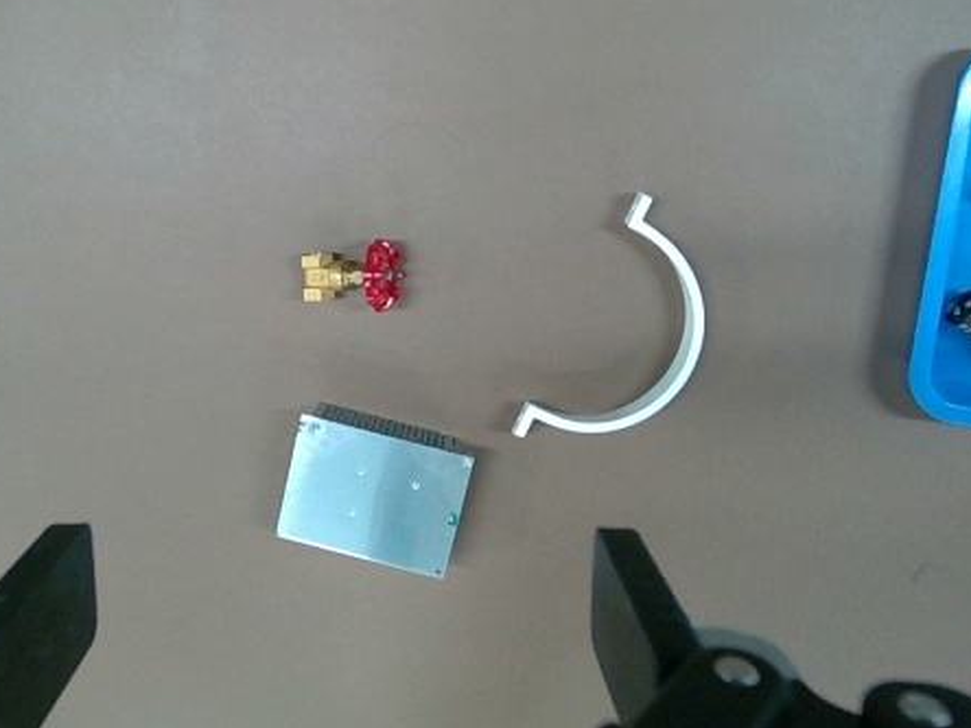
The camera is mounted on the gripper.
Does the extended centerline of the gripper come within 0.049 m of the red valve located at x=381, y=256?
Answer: yes
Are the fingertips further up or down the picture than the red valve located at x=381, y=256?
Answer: down
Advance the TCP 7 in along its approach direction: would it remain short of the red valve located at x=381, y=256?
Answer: yes
